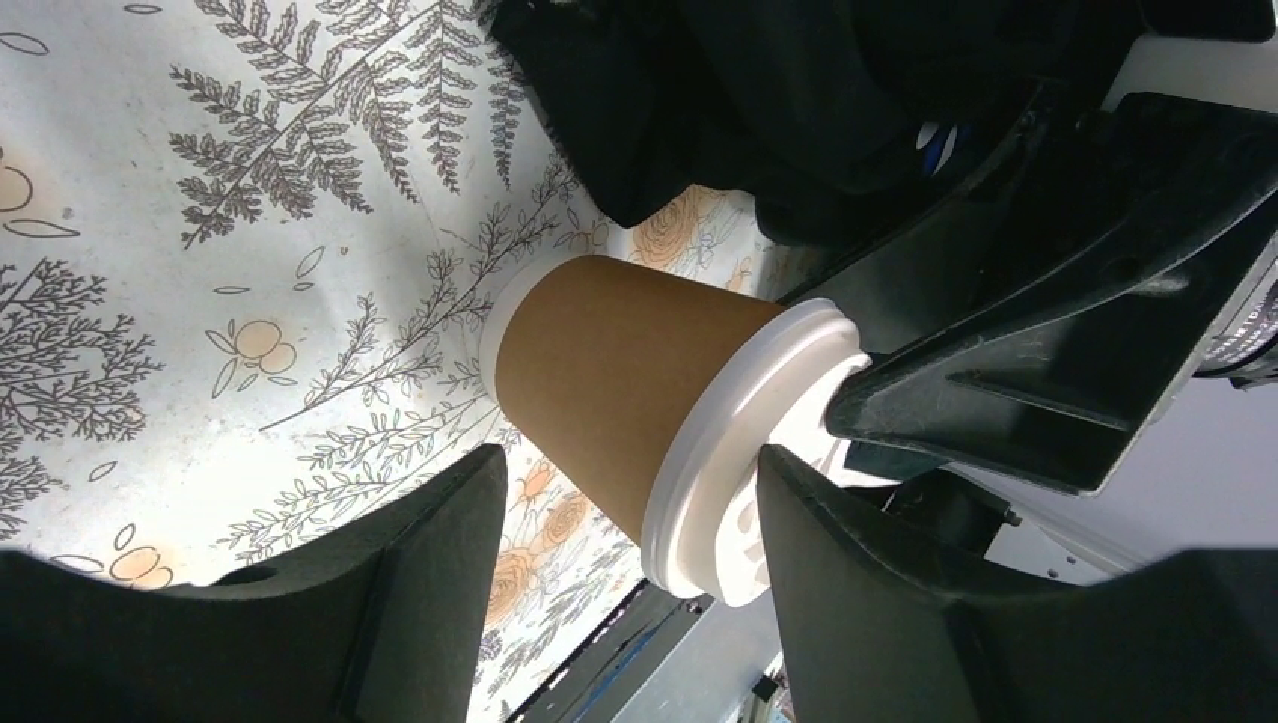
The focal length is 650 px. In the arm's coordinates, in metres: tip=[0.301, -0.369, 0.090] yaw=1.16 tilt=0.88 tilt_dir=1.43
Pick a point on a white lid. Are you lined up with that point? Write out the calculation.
White lid: at (764, 398)
Spot straight below the gripper: (431, 323)
Error right in the image: about 0.028 m
Error up in the image: about 0.006 m (as if seen from straight overhead; perspective puts the point's pixel below the landing spot)
Image right, in the arm's axes = (cos(yaw), sin(yaw)) = (cos(1.16), sin(1.16)) = (0.399, 0.917)
Image up, in the arm's axes = (-sin(yaw), cos(yaw)) = (-0.917, 0.399)
Move = error right * image right + error up * image up = 0.028 * (0.399, 0.917) + 0.006 * (-0.917, 0.399) = (0.006, 0.028) m
Goal = tip + move = (0.301, -0.369) + (0.006, 0.028) = (0.307, -0.341) m
Distance to move = sqrt(0.006^2 + 0.028^2) = 0.029 m
Lined up (within 0.02 m)? 0.029 >= 0.02, so no
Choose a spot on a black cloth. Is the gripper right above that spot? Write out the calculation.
Black cloth: at (760, 97)
Spot straight below the gripper: (431, 323)
Error right in the image: about 0.074 m
Error up in the image: about 0.058 m
Image right, in the arm's axes = (cos(yaw), sin(yaw)) = (cos(1.16), sin(1.16)) = (0.399, 0.917)
Image up, in the arm's axes = (-sin(yaw), cos(yaw)) = (-0.917, 0.399)
Move = error right * image right + error up * image up = 0.074 * (0.399, 0.917) + 0.058 * (-0.917, 0.399) = (-0.024, 0.091) m
Goal = tip + move = (0.301, -0.369) + (-0.024, 0.091) = (0.277, -0.278) m
Distance to move = sqrt((-0.024)^2 + 0.091^2) = 0.094 m
Lined up (within 0.02 m)? 0.094 >= 0.02, so no
